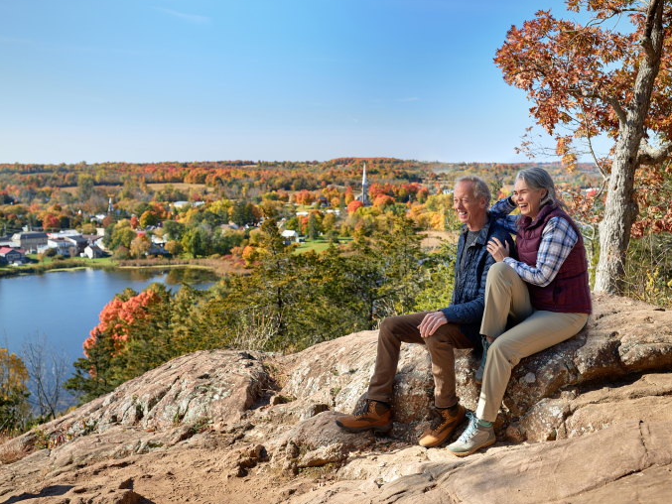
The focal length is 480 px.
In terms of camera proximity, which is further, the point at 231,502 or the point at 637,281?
the point at 637,281

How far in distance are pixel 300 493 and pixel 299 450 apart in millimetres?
445

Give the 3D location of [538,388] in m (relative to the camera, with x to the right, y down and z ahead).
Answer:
(1.43, 0.96, 3.40)

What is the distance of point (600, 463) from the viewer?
237 centimetres

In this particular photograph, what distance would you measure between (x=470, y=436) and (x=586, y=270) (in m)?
1.38

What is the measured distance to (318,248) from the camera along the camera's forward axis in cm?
5782

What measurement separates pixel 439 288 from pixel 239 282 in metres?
10.6

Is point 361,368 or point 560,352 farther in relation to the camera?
point 361,368

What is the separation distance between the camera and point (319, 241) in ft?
220

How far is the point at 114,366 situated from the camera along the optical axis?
2601cm

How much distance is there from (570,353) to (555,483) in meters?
1.34

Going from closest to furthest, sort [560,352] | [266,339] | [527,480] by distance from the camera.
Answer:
[527,480]
[560,352]
[266,339]

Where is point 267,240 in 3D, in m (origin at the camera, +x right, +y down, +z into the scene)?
(-3.09, -0.51, 21.55)

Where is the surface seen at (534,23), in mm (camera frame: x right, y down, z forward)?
(2761, -3183, 6694)

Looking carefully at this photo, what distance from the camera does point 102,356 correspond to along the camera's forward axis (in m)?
28.7

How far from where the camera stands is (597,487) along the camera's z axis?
2227mm

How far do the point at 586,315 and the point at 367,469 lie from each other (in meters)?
1.87

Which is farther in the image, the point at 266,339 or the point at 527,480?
the point at 266,339

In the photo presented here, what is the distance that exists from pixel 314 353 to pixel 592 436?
341 centimetres

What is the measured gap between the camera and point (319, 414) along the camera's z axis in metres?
4.03

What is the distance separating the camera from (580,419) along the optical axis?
3113mm

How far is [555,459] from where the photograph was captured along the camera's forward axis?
8.32ft

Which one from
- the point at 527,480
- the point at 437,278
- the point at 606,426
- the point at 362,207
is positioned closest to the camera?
the point at 527,480
